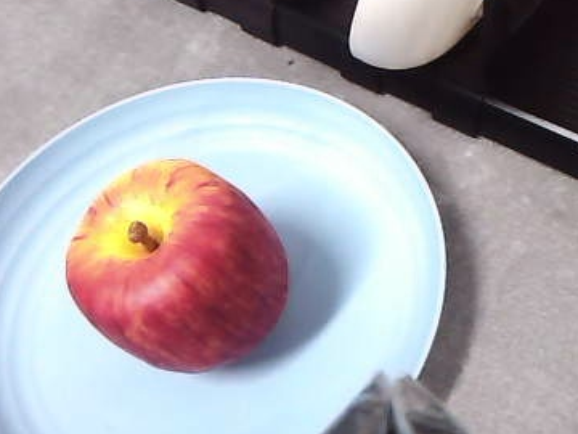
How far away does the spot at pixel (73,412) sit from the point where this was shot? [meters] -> Roughly 0.29 m.
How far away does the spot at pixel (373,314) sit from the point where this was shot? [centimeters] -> Around 28 cm.
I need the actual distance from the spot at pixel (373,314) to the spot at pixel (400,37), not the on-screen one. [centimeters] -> roughly 10 cm
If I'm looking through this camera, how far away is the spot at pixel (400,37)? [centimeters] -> The depth is 25 cm.
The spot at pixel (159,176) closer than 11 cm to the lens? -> no
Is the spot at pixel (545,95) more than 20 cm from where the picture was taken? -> yes
